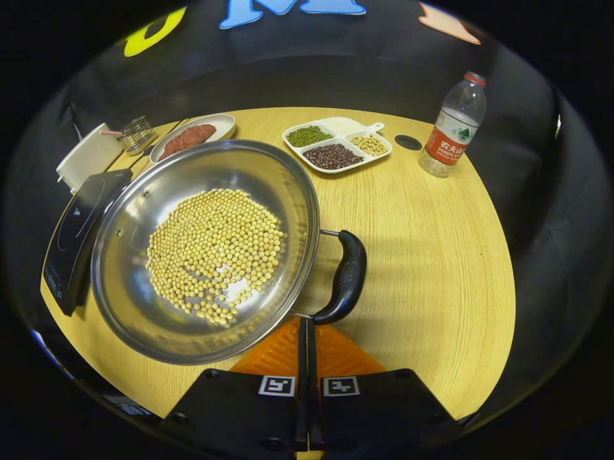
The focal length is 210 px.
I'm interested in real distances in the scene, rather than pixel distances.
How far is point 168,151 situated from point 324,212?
1.236ft

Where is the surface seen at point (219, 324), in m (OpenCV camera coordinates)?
(-0.085, 0.103, 0.166)

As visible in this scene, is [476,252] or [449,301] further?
[476,252]

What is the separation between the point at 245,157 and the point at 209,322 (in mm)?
213

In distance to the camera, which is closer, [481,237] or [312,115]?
[481,237]

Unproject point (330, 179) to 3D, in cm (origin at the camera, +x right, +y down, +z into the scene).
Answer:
(3.3, -8.3, 28.6)

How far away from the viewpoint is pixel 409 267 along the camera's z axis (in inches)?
8.02

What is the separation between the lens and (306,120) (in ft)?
1.337

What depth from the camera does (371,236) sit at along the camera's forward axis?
22.9 centimetres

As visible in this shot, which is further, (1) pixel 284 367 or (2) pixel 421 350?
(2) pixel 421 350

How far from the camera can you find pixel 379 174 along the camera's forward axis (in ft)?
0.951

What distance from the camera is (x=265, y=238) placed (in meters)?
0.219

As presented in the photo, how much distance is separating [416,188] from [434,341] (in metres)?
0.237

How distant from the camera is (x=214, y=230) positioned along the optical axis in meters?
0.229

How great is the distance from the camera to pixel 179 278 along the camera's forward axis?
19.4 centimetres

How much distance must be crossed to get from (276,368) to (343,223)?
0.193m

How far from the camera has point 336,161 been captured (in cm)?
28.9

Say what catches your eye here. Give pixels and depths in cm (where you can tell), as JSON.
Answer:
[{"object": "steel pot", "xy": [133, 300]}, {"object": "black induction cooktop", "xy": [70, 239]}, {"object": "water bottle", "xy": [451, 124]}, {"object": "wooden table", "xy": [434, 268], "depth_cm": 20.0}]
